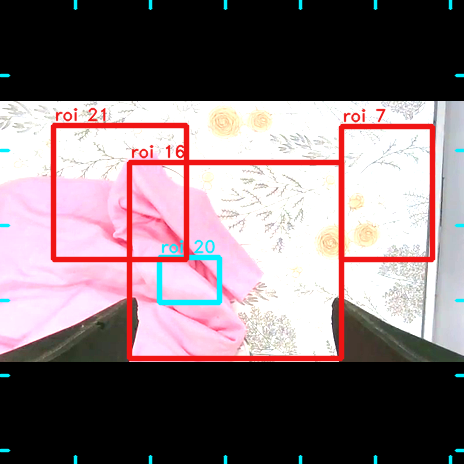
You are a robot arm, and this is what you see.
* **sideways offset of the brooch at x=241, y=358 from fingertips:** 0.006 m to the right
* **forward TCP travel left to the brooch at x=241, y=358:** 0.078 m
